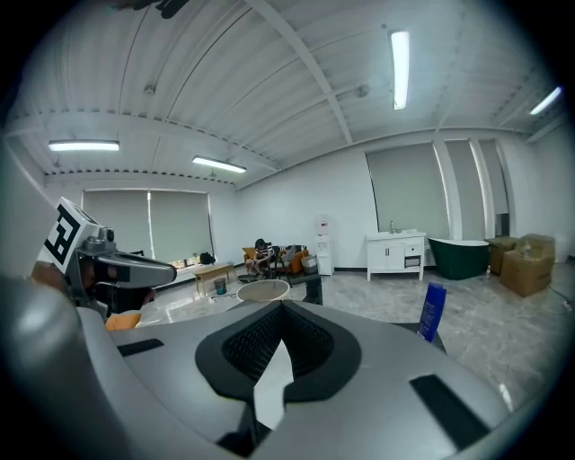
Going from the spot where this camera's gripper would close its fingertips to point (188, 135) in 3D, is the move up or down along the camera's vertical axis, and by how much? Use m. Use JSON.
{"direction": "up", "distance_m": 1.520}

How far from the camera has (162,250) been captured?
8.639 ft

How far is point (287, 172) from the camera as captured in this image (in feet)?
10.760

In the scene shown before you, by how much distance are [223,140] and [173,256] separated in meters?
2.940

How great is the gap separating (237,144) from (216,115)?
786mm

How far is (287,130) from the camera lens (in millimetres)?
2019

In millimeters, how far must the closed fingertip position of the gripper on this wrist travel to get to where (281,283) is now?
1676

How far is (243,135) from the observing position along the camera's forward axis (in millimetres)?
1975

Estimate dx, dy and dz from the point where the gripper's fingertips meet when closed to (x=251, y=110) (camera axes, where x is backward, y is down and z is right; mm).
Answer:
(-1364, -1758, -458)

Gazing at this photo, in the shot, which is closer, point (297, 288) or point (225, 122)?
point (225, 122)

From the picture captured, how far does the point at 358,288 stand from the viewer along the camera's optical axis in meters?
1.915

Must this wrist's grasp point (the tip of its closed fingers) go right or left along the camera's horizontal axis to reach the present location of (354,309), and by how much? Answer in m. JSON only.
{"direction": "right", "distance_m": 0.874}

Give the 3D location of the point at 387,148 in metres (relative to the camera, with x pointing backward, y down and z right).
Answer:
(-2.038, -1.685, 2.031)

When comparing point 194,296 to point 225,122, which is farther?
point 194,296

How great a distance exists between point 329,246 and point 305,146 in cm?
216.4

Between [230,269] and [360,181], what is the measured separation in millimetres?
3314

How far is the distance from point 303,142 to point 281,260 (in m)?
2.352

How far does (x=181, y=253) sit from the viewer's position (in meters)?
3.018

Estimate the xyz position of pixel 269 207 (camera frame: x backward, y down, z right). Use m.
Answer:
(-3.653, -0.735, -0.404)

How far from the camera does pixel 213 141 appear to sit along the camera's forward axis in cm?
183.8

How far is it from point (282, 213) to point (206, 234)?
2.287 meters

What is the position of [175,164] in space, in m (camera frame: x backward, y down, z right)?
(-2.293, -1.505, -2.370)

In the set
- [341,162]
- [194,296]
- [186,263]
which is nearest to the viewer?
[194,296]

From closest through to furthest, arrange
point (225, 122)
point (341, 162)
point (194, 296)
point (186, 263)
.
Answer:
point (225, 122)
point (194, 296)
point (341, 162)
point (186, 263)

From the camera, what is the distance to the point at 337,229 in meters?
2.756

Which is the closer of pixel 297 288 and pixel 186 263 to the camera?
pixel 297 288

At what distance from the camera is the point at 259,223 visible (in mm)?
3913
